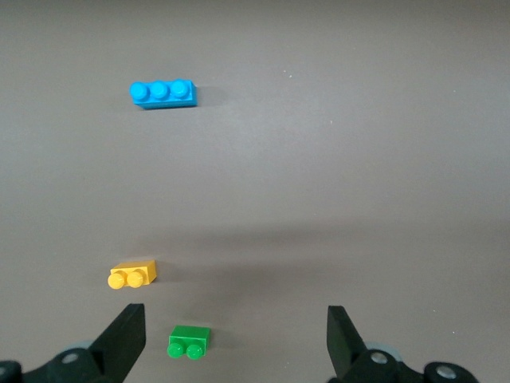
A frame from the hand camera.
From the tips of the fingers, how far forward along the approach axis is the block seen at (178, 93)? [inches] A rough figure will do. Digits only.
13
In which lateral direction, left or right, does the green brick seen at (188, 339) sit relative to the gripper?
left
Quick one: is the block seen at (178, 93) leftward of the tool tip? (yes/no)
yes
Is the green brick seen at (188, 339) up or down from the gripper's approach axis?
down
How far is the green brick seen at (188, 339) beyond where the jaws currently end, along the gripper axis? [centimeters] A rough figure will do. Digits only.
33
